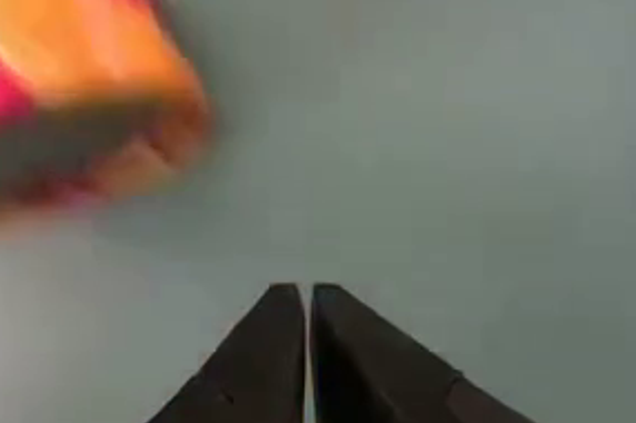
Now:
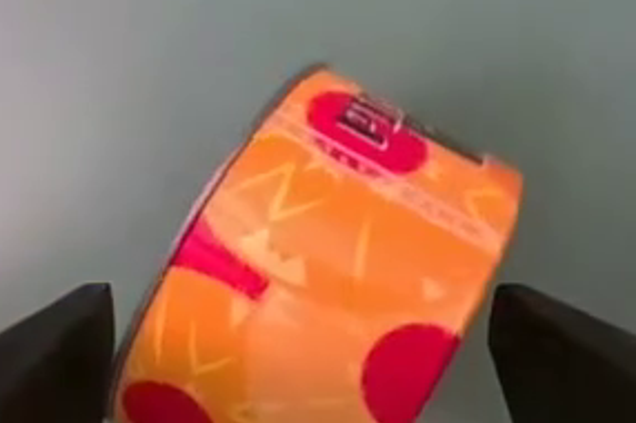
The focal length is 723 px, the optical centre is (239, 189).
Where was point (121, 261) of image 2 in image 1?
out of view
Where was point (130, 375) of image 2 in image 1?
moved
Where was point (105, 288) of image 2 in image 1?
on the gripper
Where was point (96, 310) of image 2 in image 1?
on the gripper
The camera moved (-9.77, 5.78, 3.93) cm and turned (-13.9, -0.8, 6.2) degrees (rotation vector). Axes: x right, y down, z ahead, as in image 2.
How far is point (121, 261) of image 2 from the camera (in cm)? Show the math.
In image 1: out of view, so can't triangulate
Estimated depth ≈ 15.1 cm
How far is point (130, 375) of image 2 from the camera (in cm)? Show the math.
In image 1: it moved, so can't triangulate
Estimated depth ≈ 8.4 cm
